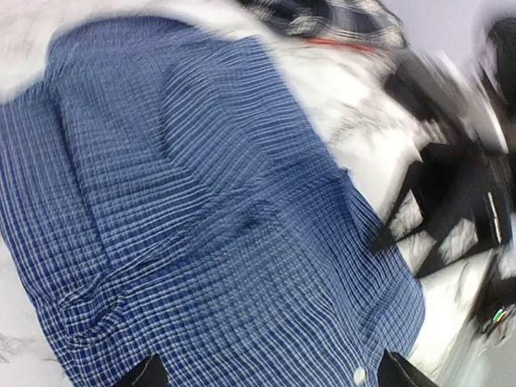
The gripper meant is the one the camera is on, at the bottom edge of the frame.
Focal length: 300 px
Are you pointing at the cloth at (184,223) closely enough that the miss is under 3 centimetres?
no

